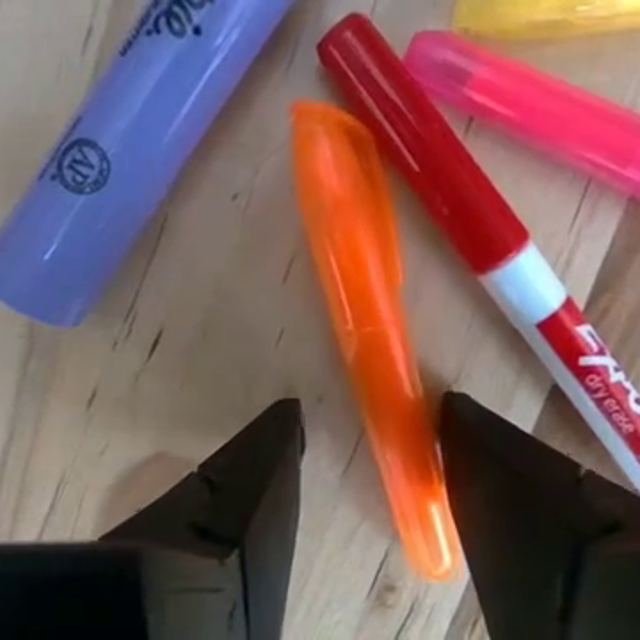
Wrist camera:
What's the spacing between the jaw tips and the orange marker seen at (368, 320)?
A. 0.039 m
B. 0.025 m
B. 0.025 m
